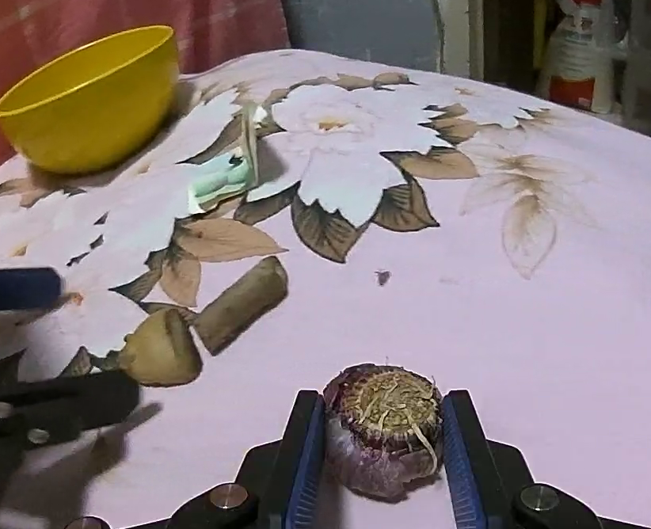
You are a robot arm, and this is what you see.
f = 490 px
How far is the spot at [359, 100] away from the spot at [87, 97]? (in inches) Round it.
6 in.
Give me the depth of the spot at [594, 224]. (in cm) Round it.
16 cm.
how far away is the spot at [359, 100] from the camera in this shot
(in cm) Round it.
24 cm.
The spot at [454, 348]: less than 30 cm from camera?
Yes.
